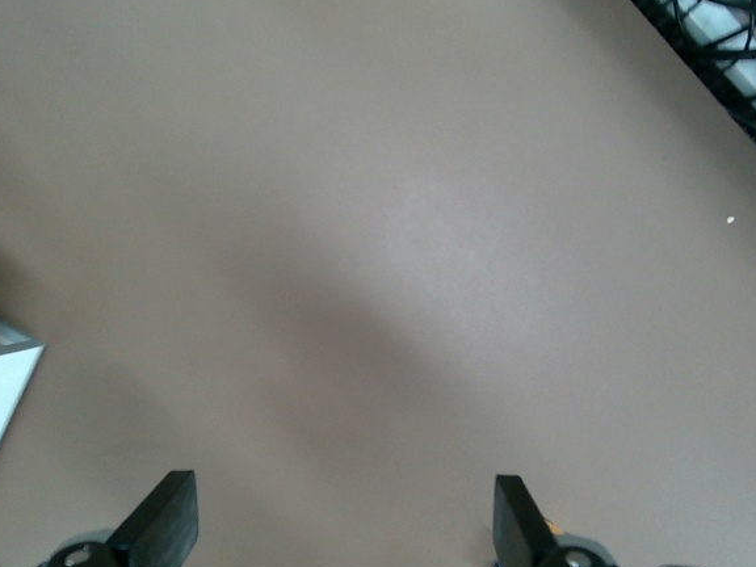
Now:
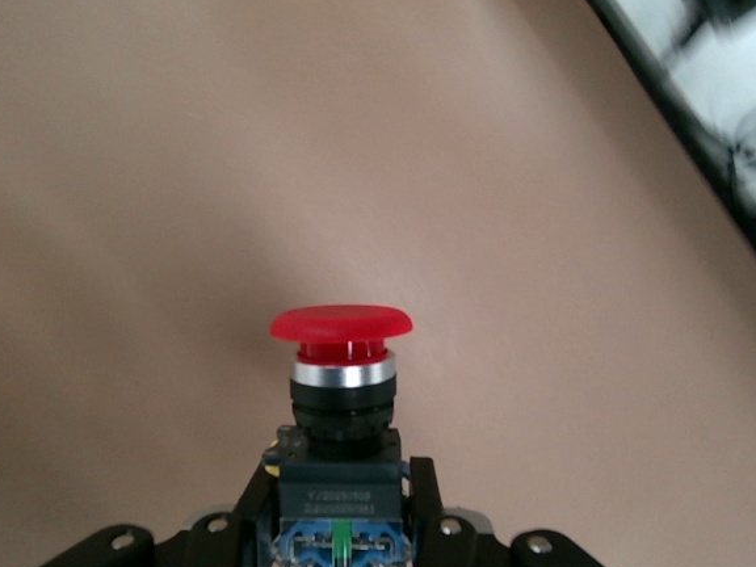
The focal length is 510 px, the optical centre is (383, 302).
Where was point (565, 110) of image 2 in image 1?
out of view
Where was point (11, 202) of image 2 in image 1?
[90, 101]
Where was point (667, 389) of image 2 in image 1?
[623, 205]
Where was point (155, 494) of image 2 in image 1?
[209, 313]
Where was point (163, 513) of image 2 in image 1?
[216, 328]
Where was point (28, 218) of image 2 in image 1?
[102, 111]
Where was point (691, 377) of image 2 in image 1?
[644, 194]
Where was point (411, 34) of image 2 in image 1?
out of view
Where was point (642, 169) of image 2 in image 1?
[585, 14]
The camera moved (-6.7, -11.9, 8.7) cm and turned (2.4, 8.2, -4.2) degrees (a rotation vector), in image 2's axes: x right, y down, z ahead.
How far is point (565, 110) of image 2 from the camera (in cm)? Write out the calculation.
Match in image 1: out of view, so can't triangulate
Depth by eye ≈ 37.2 cm
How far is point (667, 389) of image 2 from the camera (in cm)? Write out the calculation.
Match in image 1: (623, 205)
Lens distortion: small
Without the rotation = (623, 205) rotated by (-2.4, -8.2, 4.2) degrees = (543, 246)
Parallax in y = 246 - 389 = -143 px
Pixels from centre = 246 - 302 = -56 px
Depth = (focal length · move down - pixels from centre · move ahead) / parallax = (510 · (-11.9) - (-56) · 8.7) / (-143) = (-6069 - (-487.2)) / (-143) = -5581.8 / (-143) = 39.0 cm
